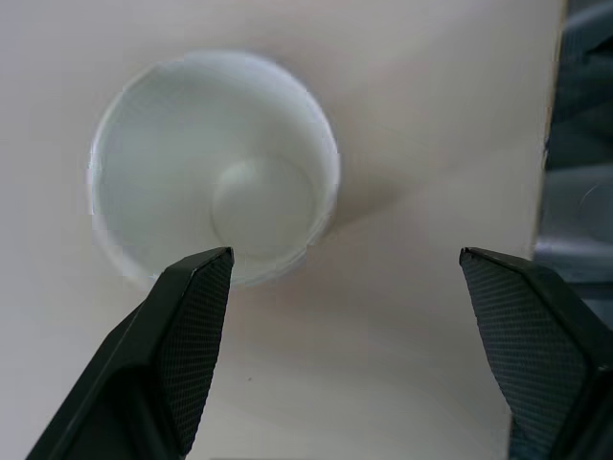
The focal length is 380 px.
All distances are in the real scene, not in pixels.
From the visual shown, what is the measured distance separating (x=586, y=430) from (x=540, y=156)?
0.163 meters

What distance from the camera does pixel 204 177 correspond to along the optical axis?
18.6 centimetres

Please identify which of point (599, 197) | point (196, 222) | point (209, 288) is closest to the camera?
point (209, 288)

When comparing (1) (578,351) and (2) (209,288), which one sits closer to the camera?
(1) (578,351)

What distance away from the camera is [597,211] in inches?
12.51

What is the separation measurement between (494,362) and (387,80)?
15.3cm

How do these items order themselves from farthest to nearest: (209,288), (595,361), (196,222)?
(196,222), (209,288), (595,361)

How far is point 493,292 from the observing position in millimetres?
87

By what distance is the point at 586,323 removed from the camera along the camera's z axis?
63 millimetres

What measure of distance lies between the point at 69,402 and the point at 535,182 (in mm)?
207

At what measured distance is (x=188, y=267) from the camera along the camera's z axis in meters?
0.079

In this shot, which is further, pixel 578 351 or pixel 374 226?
pixel 374 226

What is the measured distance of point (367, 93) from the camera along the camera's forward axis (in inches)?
7.63

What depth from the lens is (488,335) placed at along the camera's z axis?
8.9 cm

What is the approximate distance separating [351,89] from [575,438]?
0.563 feet

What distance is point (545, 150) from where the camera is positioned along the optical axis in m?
0.190

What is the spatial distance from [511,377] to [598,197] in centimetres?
32.3

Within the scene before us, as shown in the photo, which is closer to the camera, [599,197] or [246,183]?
[246,183]

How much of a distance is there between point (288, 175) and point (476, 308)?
0.400 ft

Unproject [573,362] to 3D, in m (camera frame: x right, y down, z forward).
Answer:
(0.044, 0.022, 0.061)

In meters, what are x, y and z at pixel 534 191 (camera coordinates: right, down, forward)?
(0.114, -0.020, 0.188)

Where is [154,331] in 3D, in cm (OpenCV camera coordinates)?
(-2.5, 1.6, 6.2)

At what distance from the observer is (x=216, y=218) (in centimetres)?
19.7
